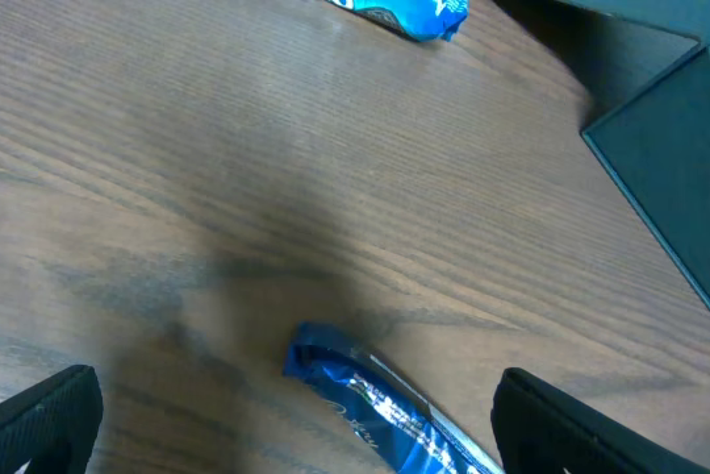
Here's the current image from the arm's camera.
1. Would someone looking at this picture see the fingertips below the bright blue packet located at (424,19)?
yes
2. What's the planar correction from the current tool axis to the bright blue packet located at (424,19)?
8.4 centimetres right, 7.8 centimetres up
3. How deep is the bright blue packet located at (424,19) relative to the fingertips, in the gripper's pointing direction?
23.6 centimetres
